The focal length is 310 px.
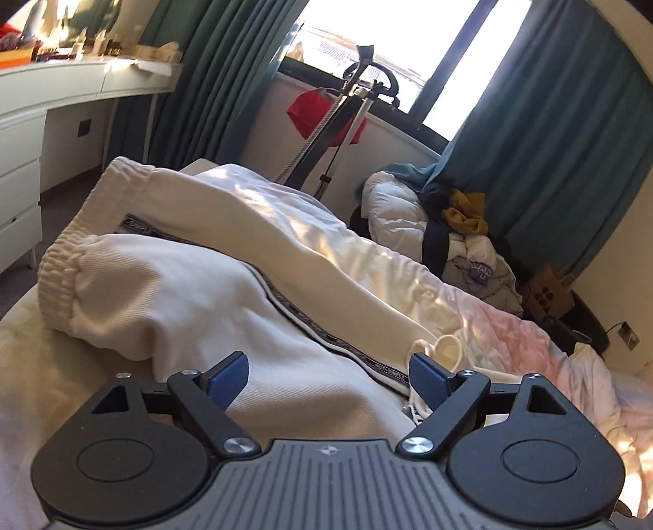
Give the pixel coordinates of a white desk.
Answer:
(61, 85)

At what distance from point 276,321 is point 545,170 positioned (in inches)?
73.33

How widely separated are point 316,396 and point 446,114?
1.787 meters

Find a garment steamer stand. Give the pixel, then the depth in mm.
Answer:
(345, 118), 779 mm

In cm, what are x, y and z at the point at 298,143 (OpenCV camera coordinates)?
(-17.2, -75.1, 151.7)

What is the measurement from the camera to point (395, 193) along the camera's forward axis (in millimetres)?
1232

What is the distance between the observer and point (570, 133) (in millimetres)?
1210

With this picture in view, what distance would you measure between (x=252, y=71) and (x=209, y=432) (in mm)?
1657

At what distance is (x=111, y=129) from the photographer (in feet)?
4.226

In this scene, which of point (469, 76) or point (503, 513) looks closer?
point (503, 513)

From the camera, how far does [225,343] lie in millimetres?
225

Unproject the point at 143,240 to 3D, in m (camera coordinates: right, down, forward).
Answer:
(-0.143, -0.032, 0.199)

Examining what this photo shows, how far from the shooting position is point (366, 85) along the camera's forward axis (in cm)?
106.4

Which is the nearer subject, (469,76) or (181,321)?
(181,321)

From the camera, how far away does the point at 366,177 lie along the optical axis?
1.563 meters

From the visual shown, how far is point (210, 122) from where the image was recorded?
4.595 ft

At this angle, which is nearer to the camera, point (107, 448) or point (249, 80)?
point (107, 448)

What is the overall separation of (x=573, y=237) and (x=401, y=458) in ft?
7.483

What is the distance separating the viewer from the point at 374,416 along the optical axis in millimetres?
246
